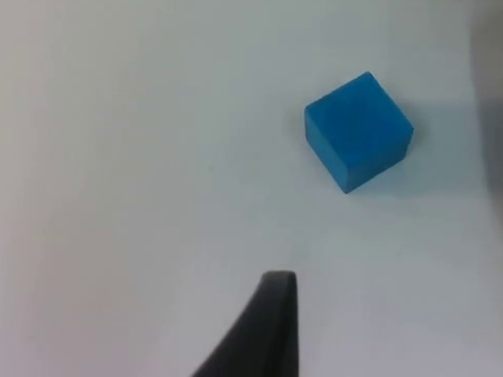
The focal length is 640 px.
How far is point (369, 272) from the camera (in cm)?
39.3
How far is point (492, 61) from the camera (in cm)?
45.6
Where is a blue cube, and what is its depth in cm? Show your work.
Pixel: (359, 133)
Endpoints: (333, 91), (382, 170)
Apparent size = √((382 - 333)² + (170 - 91)²) = 93 px
True size ≈ 6.0 cm
Distance from the camera = focal length · true size / apparent size = 640 · 6.0 / 93 = 41.3 cm
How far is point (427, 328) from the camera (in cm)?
37.9
